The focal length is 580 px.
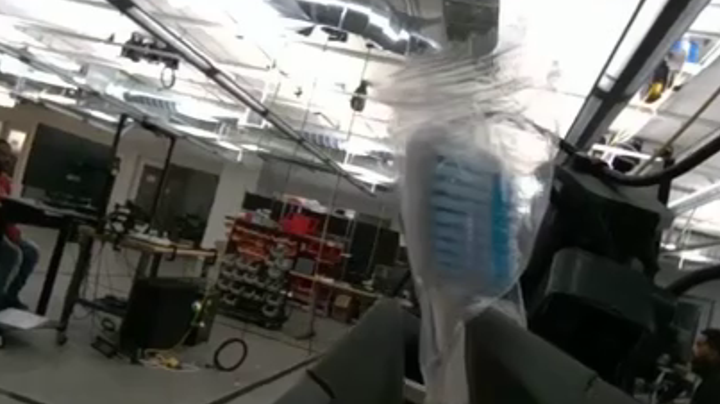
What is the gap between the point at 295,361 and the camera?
5.222 m

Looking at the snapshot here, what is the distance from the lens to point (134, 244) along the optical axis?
4768 mm

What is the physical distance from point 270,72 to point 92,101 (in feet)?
5.652

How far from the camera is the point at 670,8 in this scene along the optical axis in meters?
1.749

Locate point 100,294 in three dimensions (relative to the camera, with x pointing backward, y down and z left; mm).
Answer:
(-4850, 768, 2152)

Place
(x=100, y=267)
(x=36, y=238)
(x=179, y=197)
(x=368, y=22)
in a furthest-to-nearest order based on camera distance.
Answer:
(x=179, y=197)
(x=100, y=267)
(x=36, y=238)
(x=368, y=22)

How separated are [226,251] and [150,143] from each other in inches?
47.96

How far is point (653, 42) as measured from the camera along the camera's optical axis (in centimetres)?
193.4

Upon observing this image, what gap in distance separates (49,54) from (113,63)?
62.1 centimetres

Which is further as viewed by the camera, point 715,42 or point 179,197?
point 179,197

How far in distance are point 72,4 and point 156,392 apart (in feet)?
11.111

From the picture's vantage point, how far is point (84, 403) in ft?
10.675

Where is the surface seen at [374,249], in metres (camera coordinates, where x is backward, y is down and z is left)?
(-5.605, 0.462, -0.141)

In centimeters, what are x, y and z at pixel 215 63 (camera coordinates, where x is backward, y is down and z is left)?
(-524.8, -122.8, 128.4)

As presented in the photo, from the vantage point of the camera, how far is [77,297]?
4.528 metres

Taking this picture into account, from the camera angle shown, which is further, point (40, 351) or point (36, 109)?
point (36, 109)

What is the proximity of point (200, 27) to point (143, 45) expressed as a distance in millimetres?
740

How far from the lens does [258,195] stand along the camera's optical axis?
5639mm

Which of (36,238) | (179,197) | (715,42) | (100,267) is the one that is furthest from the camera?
(179,197)

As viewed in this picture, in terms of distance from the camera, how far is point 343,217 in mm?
5643

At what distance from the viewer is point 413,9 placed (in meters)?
3.604

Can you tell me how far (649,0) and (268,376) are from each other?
3828 mm
